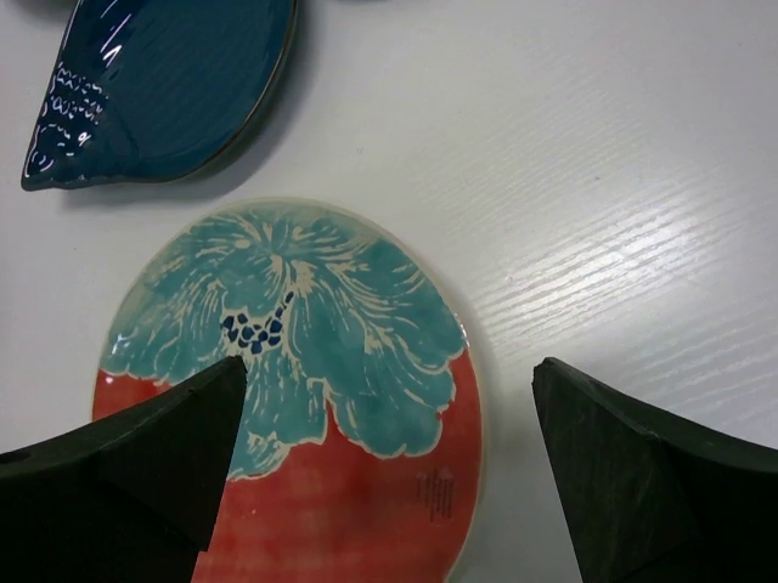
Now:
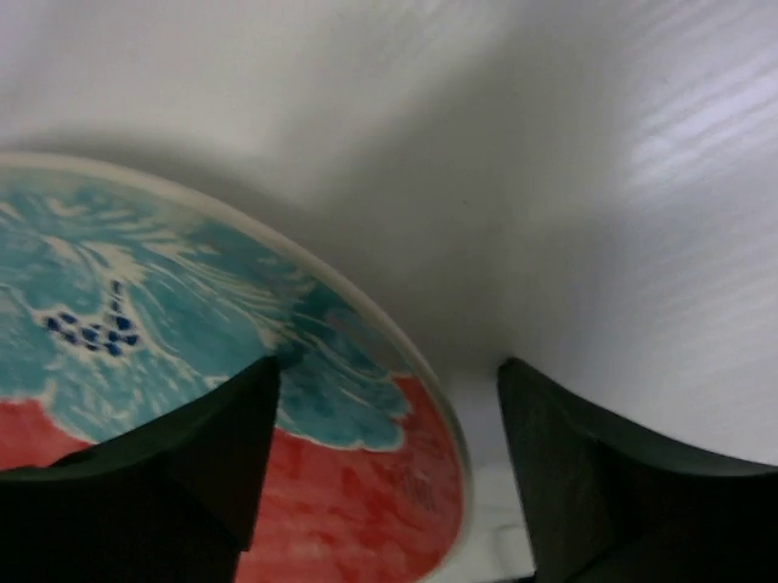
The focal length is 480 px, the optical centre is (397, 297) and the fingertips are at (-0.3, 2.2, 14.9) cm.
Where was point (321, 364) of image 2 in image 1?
[398, 366]
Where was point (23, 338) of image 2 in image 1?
[202, 329]
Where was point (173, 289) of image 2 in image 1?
[323, 301]
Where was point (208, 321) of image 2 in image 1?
[334, 328]
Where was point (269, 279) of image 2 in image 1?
[392, 288]
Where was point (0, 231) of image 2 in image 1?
[253, 247]
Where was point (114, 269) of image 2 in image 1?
[297, 282]
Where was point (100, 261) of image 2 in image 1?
[292, 276]
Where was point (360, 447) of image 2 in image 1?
[401, 454]
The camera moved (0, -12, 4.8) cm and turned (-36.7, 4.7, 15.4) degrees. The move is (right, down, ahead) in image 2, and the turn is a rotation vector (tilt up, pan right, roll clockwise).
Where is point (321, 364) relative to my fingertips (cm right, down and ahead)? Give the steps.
Match in image 1: (398, 366)
Lens distortion: small
Corrected for the turn = (398, 366) rotated by (36.7, -4.7, -15.4) degrees = (330, 43)
Shift in y = 43 - 364 = -321 px
Pixels from centre = 43 - 297 = -254 px
Depth = (focal length * move down - pixels from centre * move ahead) / shift = (480 * (-12) - (-254) * 4.8) / (-321) = (-5760 - (-1219.2)) / (-321) = -4540.8 / (-321) = 14.1 cm
Right of the camera = (x - centre x) * depth / focal length = (321 - 397) * 14.1 / 480 = -2.2 cm
Down from the camera = (y - centre y) * depth / focal length = (364 - 297) * 14.1 / 480 = 2.0 cm
From the fingertips = (right, down, depth) - fingertips = (-2.2, 2.0, 14.1) - (-0.3, 2.2, 14.9) = (-1.9, -0.2, -0.8) cm
Between the fingers? yes
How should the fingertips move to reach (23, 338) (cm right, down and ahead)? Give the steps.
Match in image 1: (202, 329)
Lens distortion: small
Corrected for the turn = (202, 329) rotated by (36.7, -4.7, -15.4) degrees = (93, 59)
Shift in y = 59 - 338 = -279 px
Pixels from centre = 59 - 297 = -238 px
Depth = (focal length * move down - pixels from centre * move ahead) / shift = (480 * (-12) - (-238) * 4.8) / (-279) = (-5760 - (-1142.4)) / (-279) = -4617.6 / (-279) = 16.6 cm
Right of the camera: about -13.1 cm
Down from the camera: about 1.4 cm
From the fingertips = (right, down, depth) - fingertips = (-13.1, 1.4, 16.6) - (-0.3, 2.2, 14.9) = (-12.8, -0.8, 1.7) cm
Between the fingers? no
